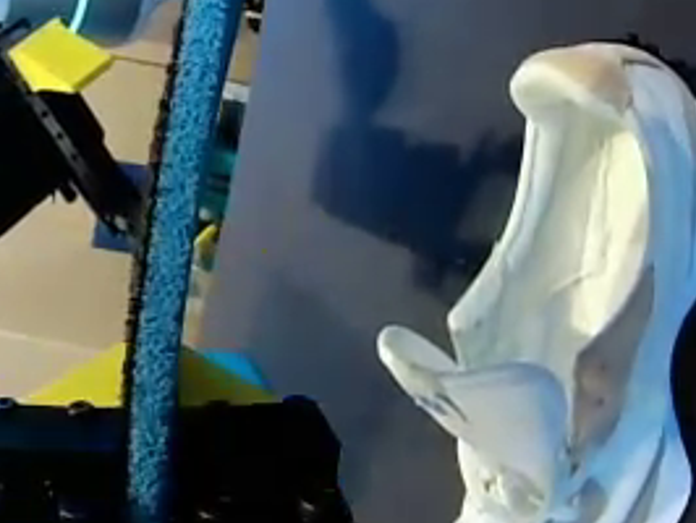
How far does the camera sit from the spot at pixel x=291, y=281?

Roughly 69.5cm.

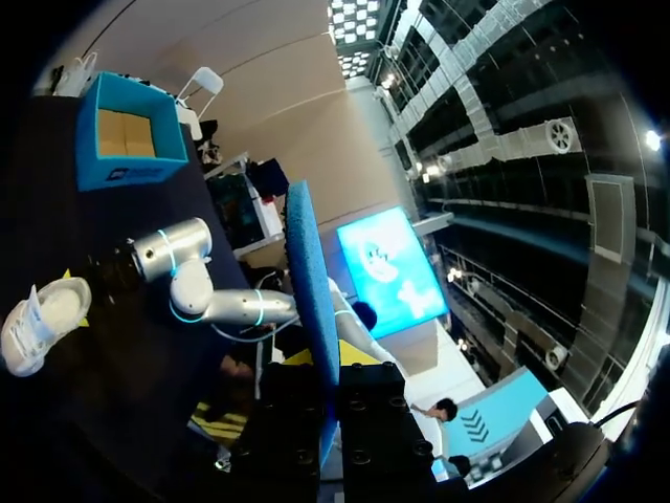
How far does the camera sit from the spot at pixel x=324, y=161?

Roughly 216.5cm.

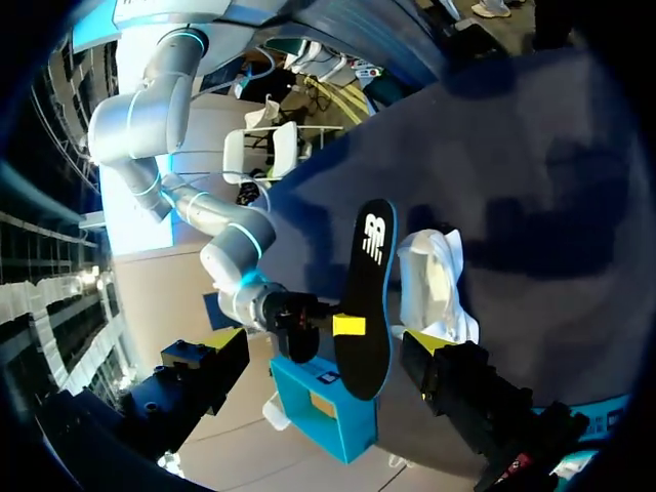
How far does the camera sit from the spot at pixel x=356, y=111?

Roughly 136.0cm.

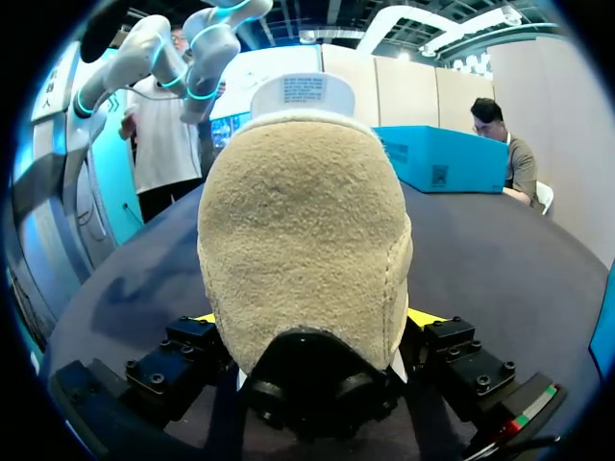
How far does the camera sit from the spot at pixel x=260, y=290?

Roughly 5.4cm.

